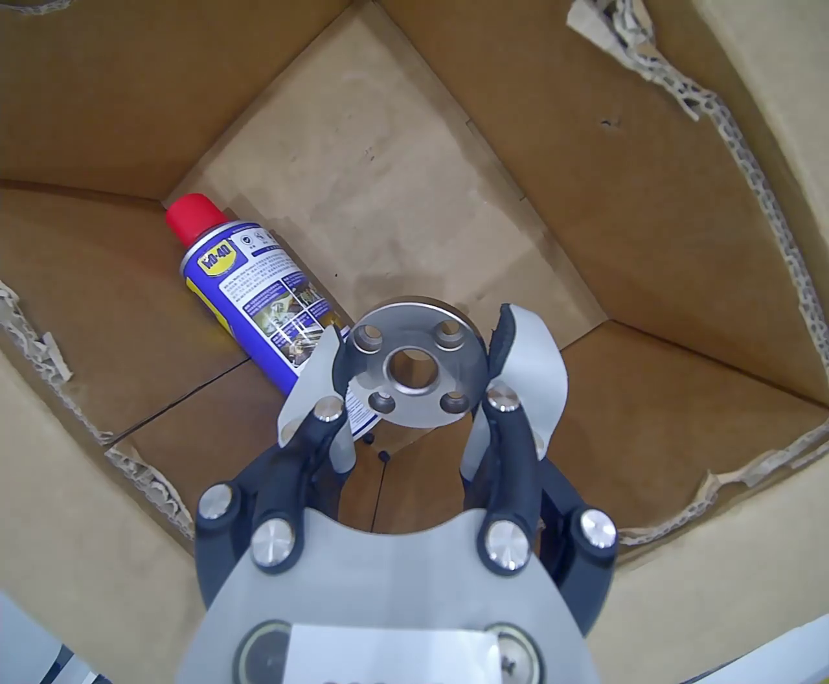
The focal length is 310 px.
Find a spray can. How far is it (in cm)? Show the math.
Pixel: (234, 264)
Opposite edges: (213, 313), (284, 251)
Size in the image = √((284 - 213)² + (313 - 251)²) = 94 px
Physical size ≈ 5.9 cm
Depth = focal length × physical size / size in the image = 310 × 5.9 / 94 = 19.5 cm
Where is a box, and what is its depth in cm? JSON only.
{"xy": [464, 153], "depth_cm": 21.0}
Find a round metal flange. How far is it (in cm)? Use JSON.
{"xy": [427, 331], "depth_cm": 10.5}
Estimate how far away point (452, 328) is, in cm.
10.6
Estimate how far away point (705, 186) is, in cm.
8.4
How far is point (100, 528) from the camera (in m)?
0.115
